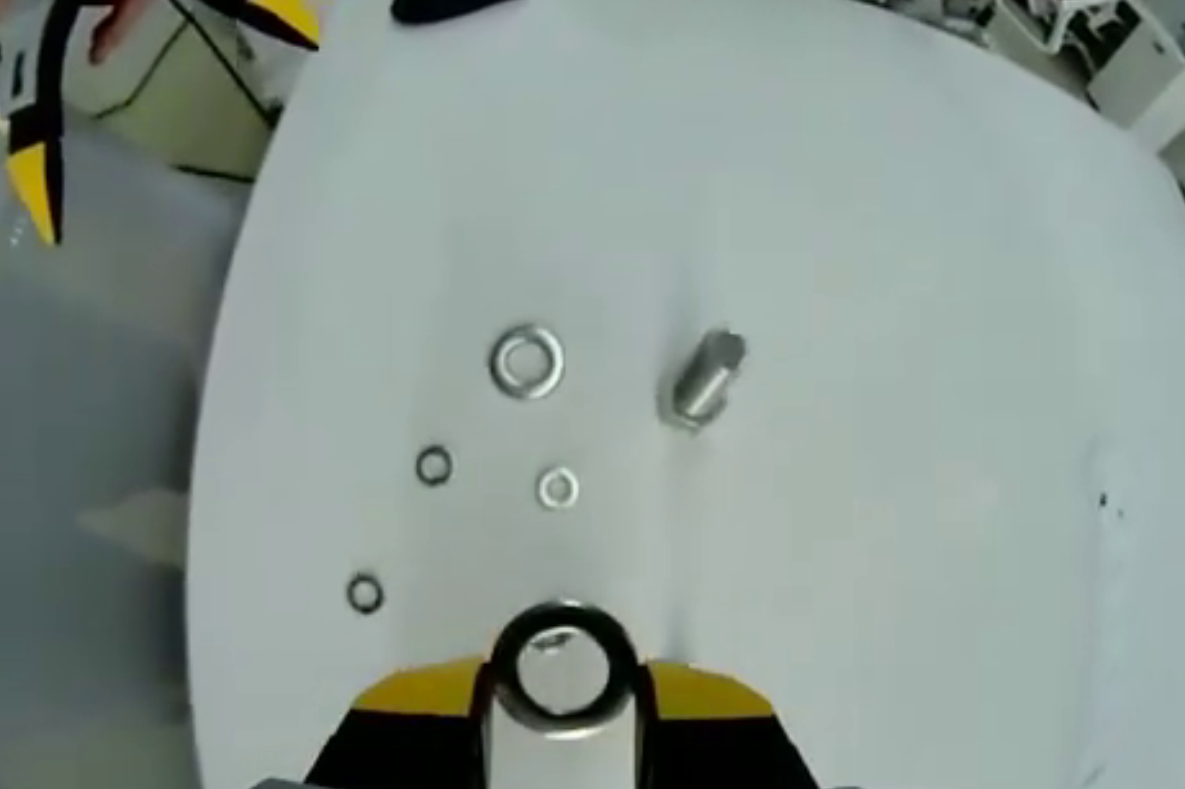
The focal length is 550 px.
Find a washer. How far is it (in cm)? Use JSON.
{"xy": [538, 384], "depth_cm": 25.7}
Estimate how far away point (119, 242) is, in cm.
23.0
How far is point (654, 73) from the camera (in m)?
0.31
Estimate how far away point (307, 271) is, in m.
0.28
